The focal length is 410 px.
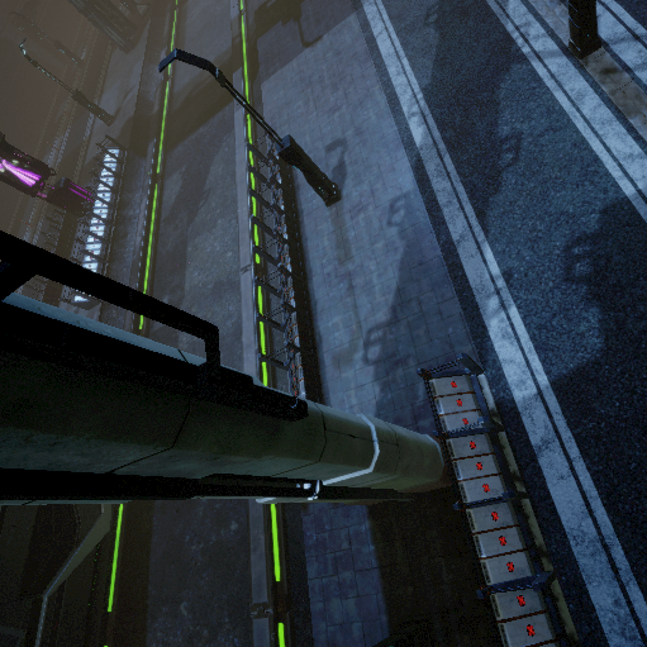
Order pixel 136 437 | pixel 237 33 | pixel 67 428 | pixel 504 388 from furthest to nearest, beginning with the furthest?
pixel 237 33 > pixel 504 388 > pixel 136 437 > pixel 67 428

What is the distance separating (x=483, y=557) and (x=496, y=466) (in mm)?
1519

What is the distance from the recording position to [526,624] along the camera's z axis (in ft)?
20.2

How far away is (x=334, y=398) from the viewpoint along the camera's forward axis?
1020 cm

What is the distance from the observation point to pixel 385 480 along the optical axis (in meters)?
5.99

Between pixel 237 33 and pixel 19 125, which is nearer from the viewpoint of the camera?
pixel 237 33

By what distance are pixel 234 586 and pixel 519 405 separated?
8.97 m

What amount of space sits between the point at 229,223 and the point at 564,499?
15.4 metres

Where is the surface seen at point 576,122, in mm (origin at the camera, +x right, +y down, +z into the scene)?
(5955, -4726, 8970)

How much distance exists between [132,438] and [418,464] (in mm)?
4630

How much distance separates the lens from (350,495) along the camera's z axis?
610cm

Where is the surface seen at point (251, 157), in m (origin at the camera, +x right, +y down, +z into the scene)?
(-3.16, -7.42, 18.13)

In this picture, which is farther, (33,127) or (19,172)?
(33,127)

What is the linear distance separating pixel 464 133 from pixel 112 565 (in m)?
16.4

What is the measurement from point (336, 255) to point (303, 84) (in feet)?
29.3

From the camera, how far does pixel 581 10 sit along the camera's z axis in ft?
27.9

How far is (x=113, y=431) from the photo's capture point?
257 centimetres

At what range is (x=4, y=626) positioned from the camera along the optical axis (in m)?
10.2

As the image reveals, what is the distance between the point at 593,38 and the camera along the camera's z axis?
29.7 ft

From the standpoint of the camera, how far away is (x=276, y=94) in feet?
56.3

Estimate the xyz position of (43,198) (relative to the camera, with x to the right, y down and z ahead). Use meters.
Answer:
(-14.53, -6.59, 22.07)

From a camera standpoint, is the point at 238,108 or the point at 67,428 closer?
the point at 67,428

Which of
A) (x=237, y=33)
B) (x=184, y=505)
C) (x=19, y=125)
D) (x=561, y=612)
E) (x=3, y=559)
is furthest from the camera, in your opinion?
(x=19, y=125)
